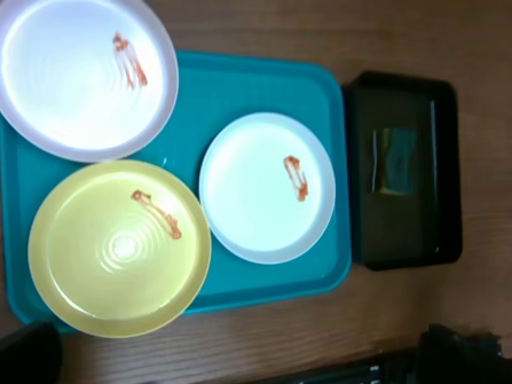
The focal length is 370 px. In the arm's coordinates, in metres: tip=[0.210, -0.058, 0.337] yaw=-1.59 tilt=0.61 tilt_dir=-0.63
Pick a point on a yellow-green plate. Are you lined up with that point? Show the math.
Yellow-green plate: pixel (120, 238)
Where the gripper would land, going straight down: (122, 246)
Error right in the image: about -0.001 m
Error up in the image: about 0.009 m
Image right, in the arm's axes = (cos(yaw), sin(yaw)) = (cos(-1.59), sin(-1.59)) = (-0.019, -1.000)
Image up, in the arm's axes = (-sin(yaw), cos(yaw)) = (1.000, -0.019)
Move = error right * image right + error up * image up = -0.001 * (-0.019, -1.000) + 0.009 * (1.000, -0.019) = (0.009, 0.001) m
Goal = tip + move = (0.210, -0.058) + (0.009, 0.001) = (0.219, -0.057) m
Length of the move = sqrt(0.009^2 + 0.001^2) = 0.009 m
Lined up (within 0.02 m)? 0.009 < 0.02, so yes
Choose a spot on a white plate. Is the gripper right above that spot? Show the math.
White plate: pixel (268, 225)
Where the gripper would land, going straight down: (122, 246)
Error right in the image: about 0.182 m
Error up in the image: about 0.024 m
Image right, in the arm's axes = (cos(yaw), sin(yaw)) = (cos(-1.59), sin(-1.59)) = (-0.019, -1.000)
Image up, in the arm's axes = (-sin(yaw), cos(yaw)) = (1.000, -0.019)
Move = error right * image right + error up * image up = 0.182 * (-0.019, -1.000) + 0.024 * (1.000, -0.019) = (0.021, -0.182) m
Goal = tip + move = (0.210, -0.058) + (0.021, -0.182) = (0.231, -0.240) m
Length of the move = sqrt(0.021^2 + (-0.182)^2) = 0.183 m
Lined up (within 0.02 m)? 0.183 >= 0.02, so no
